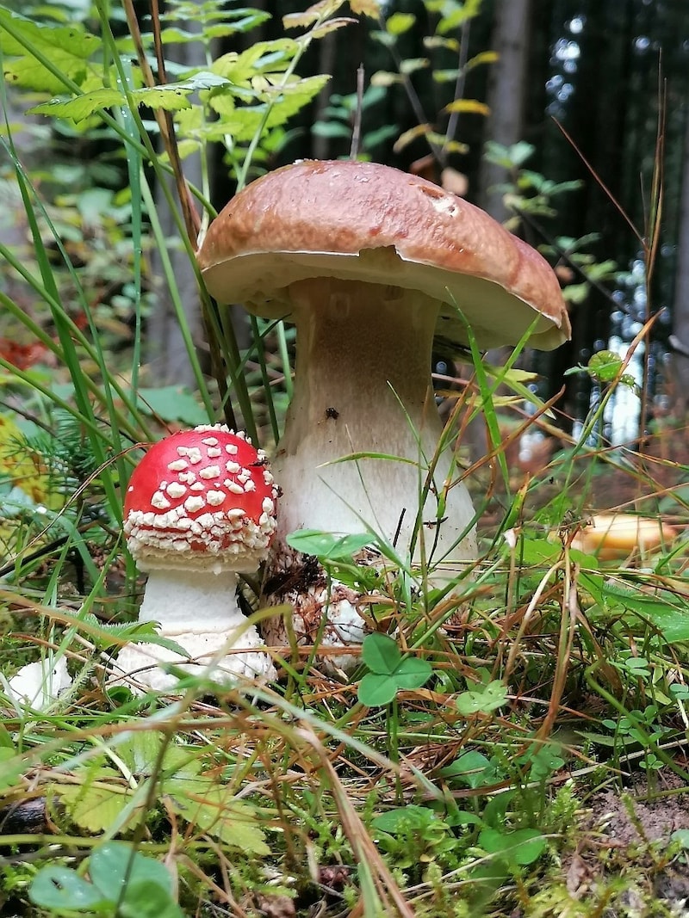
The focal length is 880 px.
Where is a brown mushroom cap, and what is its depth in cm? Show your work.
Location: (382, 249)
Edge pixels: (220, 216), (559, 287)
Size in pixels = sqrt((559 - 220)^2 + (287 - 216)^2) = 346 px
Real size: about 11.5 cm
Distance = focal length * real size / size in pixels = 880 * 11.5 / 346 = 29.2 cm
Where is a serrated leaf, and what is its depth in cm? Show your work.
Location: (222, 819)
Edge pixels: (172, 792), (270, 848)
Size in pixels = sqrt((270 - 172)^2 + (848 - 792)^2) = 113 px
Real size: about 2.6 cm
Distance = focal length * real size / size in pixels = 880 * 2.6 / 113 = 20.2 cm
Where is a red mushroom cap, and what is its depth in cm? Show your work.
Location: (201, 503)
Edge pixels: (126, 532), (270, 474)
Size in pixels = sqrt((270 - 126)^2 + (532 - 474)^2) = 155 px
Real size: about 5.0 cm
Distance = focal length * real size / size in pixels = 880 * 5.0 / 155 = 28.4 cm
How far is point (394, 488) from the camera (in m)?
0.329
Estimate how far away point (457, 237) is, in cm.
28.3
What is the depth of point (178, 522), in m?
0.277
